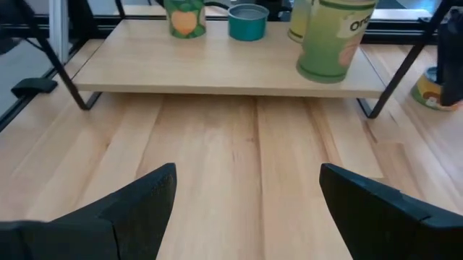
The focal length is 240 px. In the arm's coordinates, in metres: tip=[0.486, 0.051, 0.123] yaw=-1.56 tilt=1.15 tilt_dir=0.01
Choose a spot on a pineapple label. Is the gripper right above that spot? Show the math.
Pineapple label: pixel (185, 11)
Where the gripper would land: below the picture
Error right in the picture ≈ -0.078 m
Error up in the picture ≈ 0.314 m
Picture right, in the arm's axes = (cos(yaw), sin(yaw)) = (cos(-1.56), sin(-1.56)) = (0.011, -1.000)
Picture up, in the arm's axes = (-sin(yaw), cos(yaw)) = (1.000, 0.011)
Move = error right · picture right + error up · picture up = -0.078 · (0.011, -1.000) + 0.314 · (1.000, 0.011) = (0.313, 0.081) m
New position = tip + move = (0.486, 0.051) + (0.313, 0.081) = (0.799, 0.132) m
Distance to move = √(0.313² + 0.081²) = 0.323 m
Lined up (within 0.02 m)? 0.323 ≥ 0.02, so no
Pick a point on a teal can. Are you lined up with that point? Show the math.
Teal can: pixel (248, 14)
Where the gripper would land: below the picture
Error right in the picture ≈ 0.021 m
Error up in the picture ≈ 0.350 m
Picture right, in the arm's axes = (cos(yaw), sin(yaw)) = (cos(-1.56), sin(-1.56)) = (0.011, -1.000)
Picture up, in the arm's axes = (-sin(yaw), cos(yaw)) = (1.000, 0.011)
Move = error right · picture right + error up · picture up = 0.021 · (0.011, -1.000) + 0.350 · (1.000, 0.011) = (0.350, -0.017) m
New position = tip + move = (0.486, 0.051) + (0.350, -0.017) = (0.836, 0.034) m
Distance to move = √(0.350² + (-0.017)²) = 0.350 m
Lined up (within 0.02 m)? 0.350 ≥ 0.02, so no
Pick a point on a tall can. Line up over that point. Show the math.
Tall can: pixel (338, 20)
Where the gripper would land: below the picture
Error right in the picture ≈ 0.103 m
Error up in the picture ≈ 0.190 m
Picture right, in the arm's axes = (cos(yaw), sin(yaw)) = (cos(-1.56), sin(-1.56)) = (0.011, -1.000)
Picture up, in the arm's axes = (-sin(yaw), cos(yaw)) = (1.000, 0.011)
Move = error right · picture right + error up · picture up = 0.103 · (0.011, -1.000) + 0.190 · (1.000, 0.011) = (0.191, -0.101) m
New position = tip + move = (0.486, 0.051) + (0.191, -0.101) = (0.677, -0.050) m
Distance to move = √(0.191² + (-0.101)²) = 0.216 m
Lined up before moving (within 0.02 m)? 0.216 ≥ 0.02, so no
